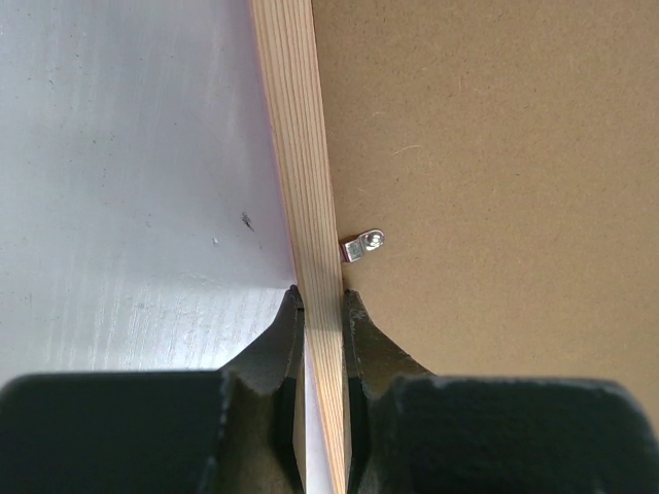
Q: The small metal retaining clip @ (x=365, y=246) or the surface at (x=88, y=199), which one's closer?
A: The surface at (x=88, y=199)
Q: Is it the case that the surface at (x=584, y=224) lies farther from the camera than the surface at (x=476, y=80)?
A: Yes
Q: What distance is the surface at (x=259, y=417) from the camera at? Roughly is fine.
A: 5cm
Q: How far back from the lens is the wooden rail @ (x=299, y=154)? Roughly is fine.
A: 13cm
